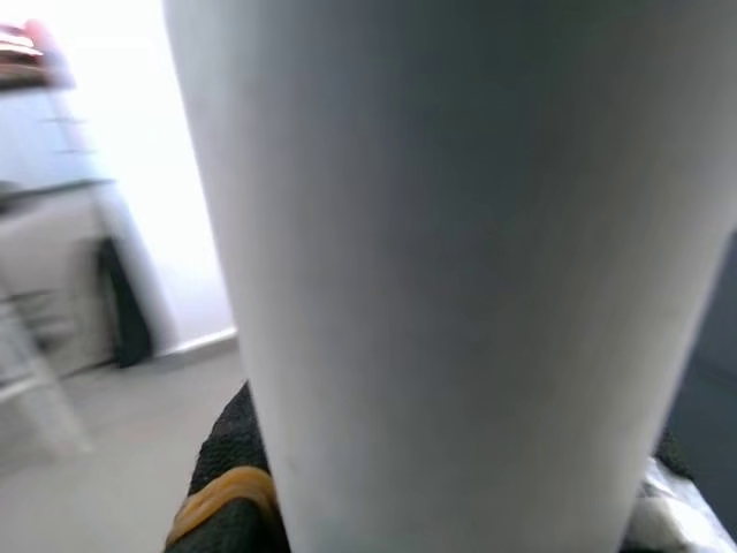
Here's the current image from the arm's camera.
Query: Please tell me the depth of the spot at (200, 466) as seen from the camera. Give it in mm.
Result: 64 mm.
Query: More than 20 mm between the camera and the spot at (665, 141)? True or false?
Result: True.
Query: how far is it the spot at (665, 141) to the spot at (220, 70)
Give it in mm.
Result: 41 mm.
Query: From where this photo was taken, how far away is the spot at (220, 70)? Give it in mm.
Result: 44 mm.
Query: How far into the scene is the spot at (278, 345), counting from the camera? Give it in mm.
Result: 55 mm.
